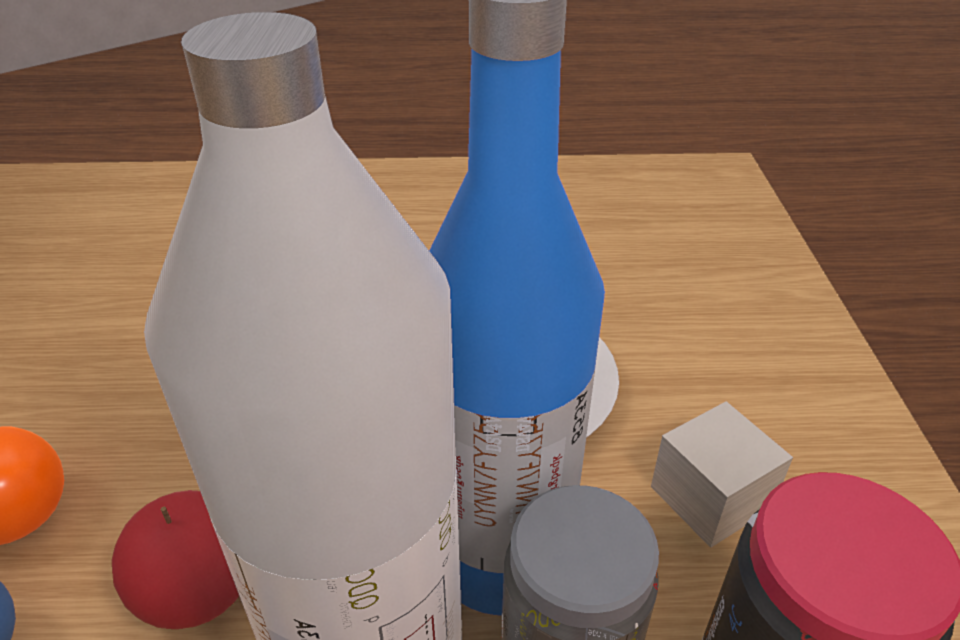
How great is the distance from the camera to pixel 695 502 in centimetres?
42.8

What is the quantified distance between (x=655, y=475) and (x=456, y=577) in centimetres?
18.5

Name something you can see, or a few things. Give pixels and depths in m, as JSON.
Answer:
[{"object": "block", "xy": [718, 471], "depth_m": 0.414}, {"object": "jar", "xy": [579, 568], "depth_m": 0.293}]

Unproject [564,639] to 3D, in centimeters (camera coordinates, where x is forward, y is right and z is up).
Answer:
(29.3, 3.2, -12.1)

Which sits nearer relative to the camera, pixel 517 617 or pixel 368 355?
pixel 368 355

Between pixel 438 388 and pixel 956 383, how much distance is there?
154.7cm

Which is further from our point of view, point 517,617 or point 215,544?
point 215,544

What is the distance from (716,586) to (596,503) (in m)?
0.142

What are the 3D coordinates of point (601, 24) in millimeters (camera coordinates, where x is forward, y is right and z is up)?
(2938, 462, 1123)

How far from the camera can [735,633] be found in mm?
307

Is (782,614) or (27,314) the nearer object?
(782,614)

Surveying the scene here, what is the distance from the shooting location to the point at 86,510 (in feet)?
1.478

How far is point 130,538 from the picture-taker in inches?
14.53

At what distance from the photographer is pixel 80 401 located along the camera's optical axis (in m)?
0.517

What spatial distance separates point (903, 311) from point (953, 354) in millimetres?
140

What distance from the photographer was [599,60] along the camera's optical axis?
2.671m

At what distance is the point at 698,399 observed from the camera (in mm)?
518

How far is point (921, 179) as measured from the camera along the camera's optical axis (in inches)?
80.74
